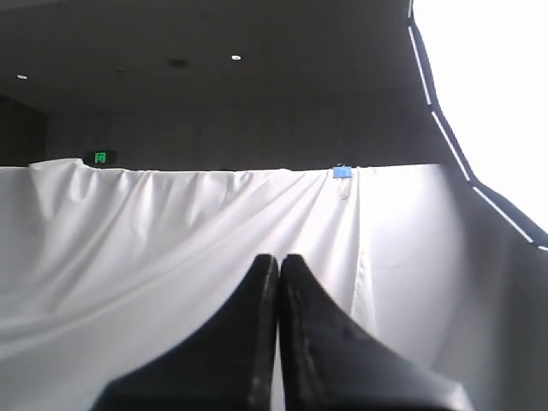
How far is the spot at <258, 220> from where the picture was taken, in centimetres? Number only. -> 115.4
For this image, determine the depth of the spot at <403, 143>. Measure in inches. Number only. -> 150.7
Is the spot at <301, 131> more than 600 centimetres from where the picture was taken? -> No.
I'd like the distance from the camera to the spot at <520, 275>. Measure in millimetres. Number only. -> 1046
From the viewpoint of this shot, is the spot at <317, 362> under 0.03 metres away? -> No.
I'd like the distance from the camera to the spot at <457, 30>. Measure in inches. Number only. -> 36.5
